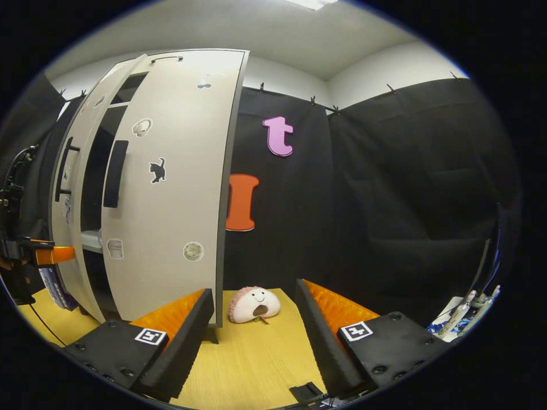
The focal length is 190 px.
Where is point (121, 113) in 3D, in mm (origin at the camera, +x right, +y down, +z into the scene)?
(-454, -336, 349)

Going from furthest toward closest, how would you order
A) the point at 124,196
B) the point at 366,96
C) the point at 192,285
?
the point at 366,96 → the point at 192,285 → the point at 124,196

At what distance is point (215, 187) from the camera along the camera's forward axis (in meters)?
0.38

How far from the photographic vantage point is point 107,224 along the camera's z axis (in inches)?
10.68

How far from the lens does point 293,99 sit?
3.550ft

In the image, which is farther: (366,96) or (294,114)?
(366,96)

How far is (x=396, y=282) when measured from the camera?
72.4 centimetres

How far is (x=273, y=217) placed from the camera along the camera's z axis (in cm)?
93.1

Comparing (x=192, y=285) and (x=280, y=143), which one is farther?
(x=280, y=143)

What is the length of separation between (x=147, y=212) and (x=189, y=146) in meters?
0.19

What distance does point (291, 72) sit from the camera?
169.8 centimetres

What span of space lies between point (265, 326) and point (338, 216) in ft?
2.57

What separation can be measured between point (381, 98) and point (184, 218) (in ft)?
4.10

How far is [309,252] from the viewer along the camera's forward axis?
1.00m

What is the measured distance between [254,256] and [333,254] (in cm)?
49.1

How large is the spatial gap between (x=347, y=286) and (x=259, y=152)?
100.5 centimetres

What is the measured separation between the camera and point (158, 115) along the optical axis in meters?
0.32

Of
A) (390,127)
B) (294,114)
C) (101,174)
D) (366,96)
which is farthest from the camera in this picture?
(366,96)

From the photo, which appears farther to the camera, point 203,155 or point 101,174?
point 101,174

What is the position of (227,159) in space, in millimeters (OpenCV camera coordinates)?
(-102, -118, 389)

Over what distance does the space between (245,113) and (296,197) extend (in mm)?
633

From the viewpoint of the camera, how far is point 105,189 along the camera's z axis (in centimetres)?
23.4

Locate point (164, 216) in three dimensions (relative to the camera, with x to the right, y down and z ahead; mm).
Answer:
(-223, 25, 327)
